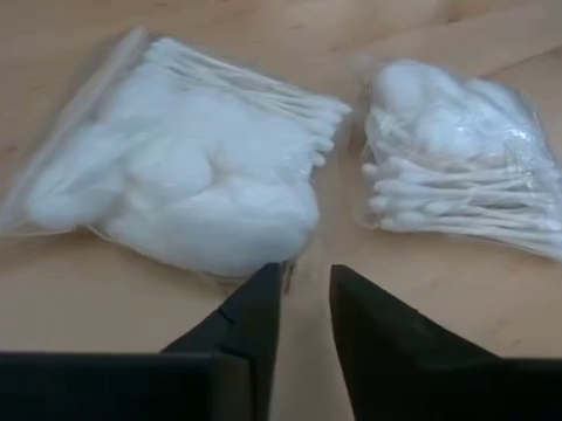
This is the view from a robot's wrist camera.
[request] Quick one: depth of the spot at [385, 36], in meters? Just the number.
[reply] 0.215
[request] Compare the depth of the spot at [9, 216] and the spot at [259, 19]; which is closer to the camera?
[reply] spot at [9, 216]
[request] Looking at this photo, what's the depth of the spot at [165, 173], in meters? Just the number.
[reply] 0.107
